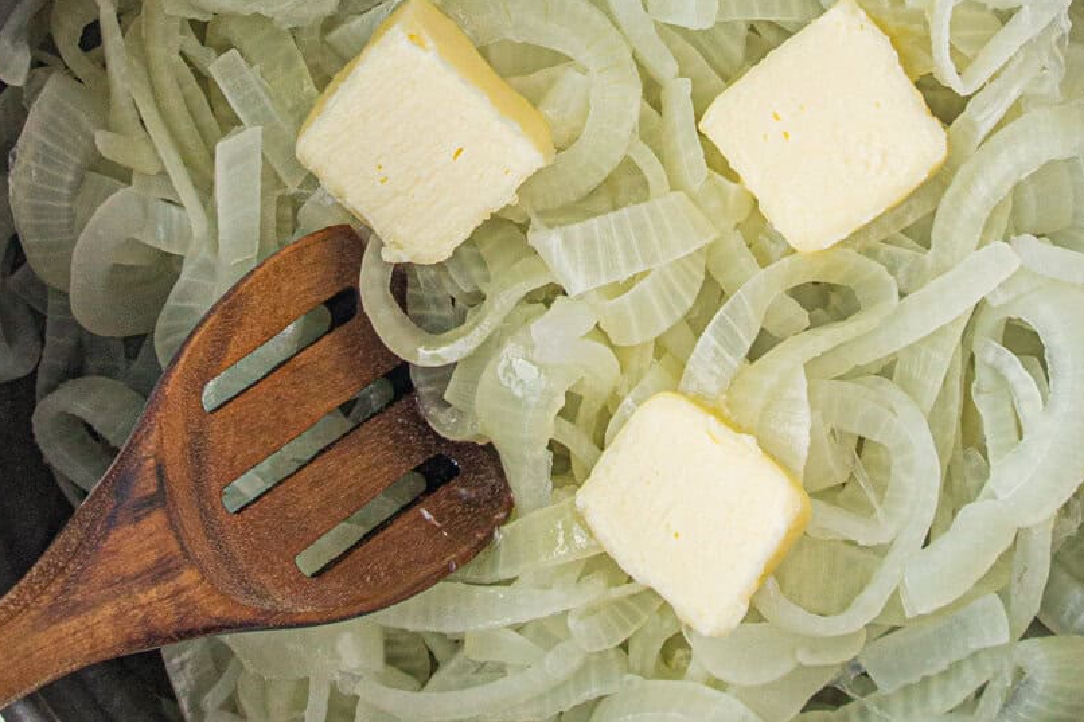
Depth reading at the pat of butter in pan seen at <422, 136>?
Answer:
I'd say 18.0 in.
